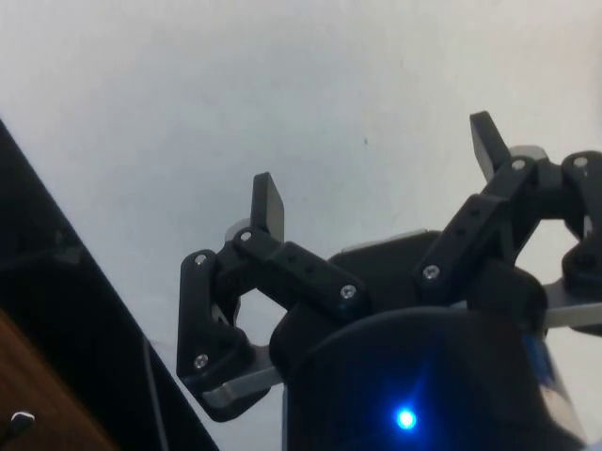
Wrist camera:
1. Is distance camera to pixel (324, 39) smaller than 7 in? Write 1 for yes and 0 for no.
0
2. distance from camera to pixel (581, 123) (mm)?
431 mm
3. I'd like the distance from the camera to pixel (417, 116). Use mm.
441 mm
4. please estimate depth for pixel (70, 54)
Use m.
0.437 m
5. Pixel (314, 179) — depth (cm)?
49.1 cm
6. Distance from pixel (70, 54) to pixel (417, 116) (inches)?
10.6 in
